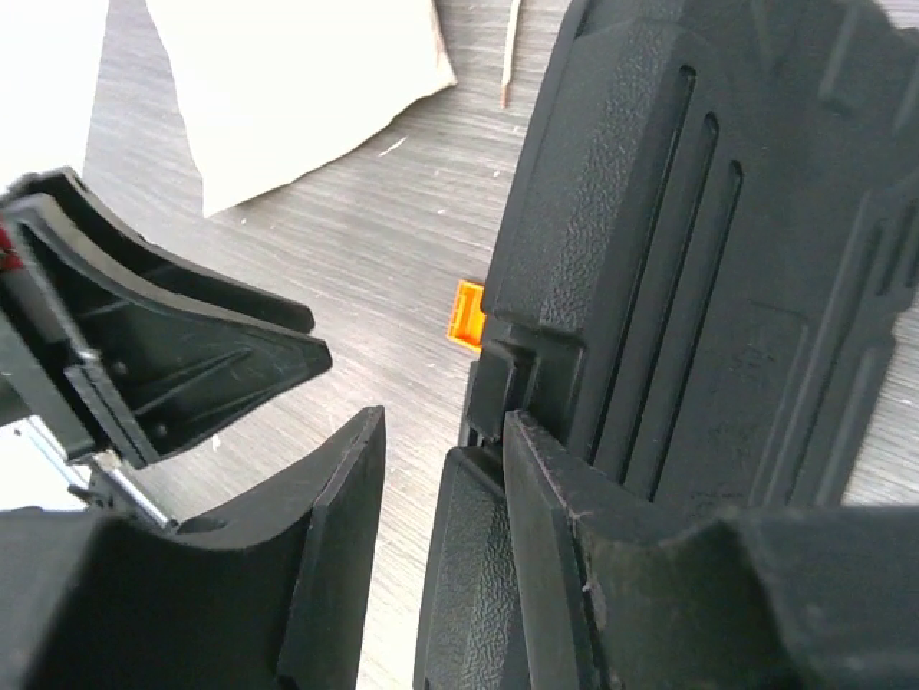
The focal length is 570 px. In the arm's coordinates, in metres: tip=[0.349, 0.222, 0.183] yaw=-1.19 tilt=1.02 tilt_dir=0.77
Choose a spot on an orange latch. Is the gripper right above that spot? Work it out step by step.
Orange latch: at (467, 319)
Spot straight below the gripper: (460, 416)
Error right in the image ~ -0.088 m
Error up in the image ~ 0.043 m
Image right, in the arm's axes = (cos(yaw), sin(yaw)) = (cos(-1.19), sin(-1.19)) = (0.372, -0.928)
Image up, in the arm's axes = (-sin(yaw), cos(yaw)) = (0.928, 0.372)
Move = error right * image right + error up * image up = -0.088 * (0.372, -0.928) + 0.043 * (0.928, 0.372) = (0.007, 0.098) m
Goal = tip + move = (0.349, 0.222) + (0.007, 0.098) = (0.356, 0.320) m
Length of the move = sqrt(0.007**2 + 0.098**2) = 0.098 m
Lined up (within 0.02 m)? 0.098 >= 0.02, so no
